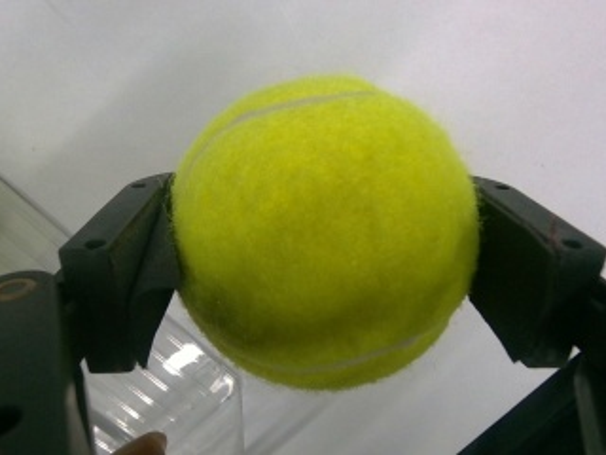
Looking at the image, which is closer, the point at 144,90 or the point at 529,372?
the point at 144,90

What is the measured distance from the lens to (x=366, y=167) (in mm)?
63

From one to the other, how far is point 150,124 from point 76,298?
0.106 meters

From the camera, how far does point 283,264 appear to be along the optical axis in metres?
0.064

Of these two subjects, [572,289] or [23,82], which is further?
[23,82]

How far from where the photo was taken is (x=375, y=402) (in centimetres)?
20.8

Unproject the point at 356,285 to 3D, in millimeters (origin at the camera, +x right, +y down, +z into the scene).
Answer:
(8, 9, 65)

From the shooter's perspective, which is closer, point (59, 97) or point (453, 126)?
point (59, 97)

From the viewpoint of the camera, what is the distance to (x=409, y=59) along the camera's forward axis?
0.166 meters

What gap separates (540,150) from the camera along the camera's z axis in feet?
0.610

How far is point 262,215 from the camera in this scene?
0.063 meters

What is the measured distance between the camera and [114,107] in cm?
15.3

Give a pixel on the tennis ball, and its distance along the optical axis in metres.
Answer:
(324, 232), 0.063 metres

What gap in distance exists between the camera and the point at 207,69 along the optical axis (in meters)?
0.155

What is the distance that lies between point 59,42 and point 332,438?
212mm

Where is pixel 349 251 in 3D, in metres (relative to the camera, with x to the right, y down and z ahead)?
(0.007, 0.004, 0.064)

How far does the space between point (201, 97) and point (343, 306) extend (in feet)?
0.392

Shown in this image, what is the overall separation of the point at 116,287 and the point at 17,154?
12.0 cm
